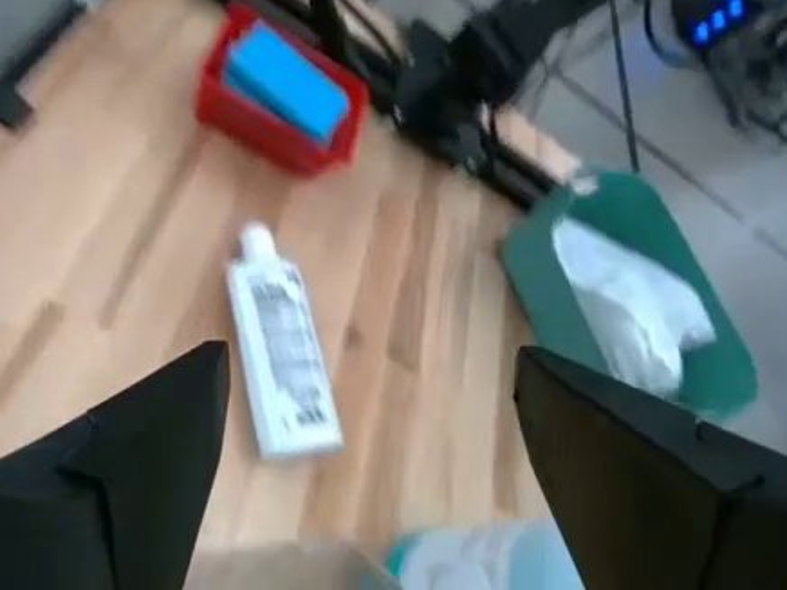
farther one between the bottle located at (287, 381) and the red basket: The red basket
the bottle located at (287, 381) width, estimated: 0.059 metres
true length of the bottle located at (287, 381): 0.183 metres
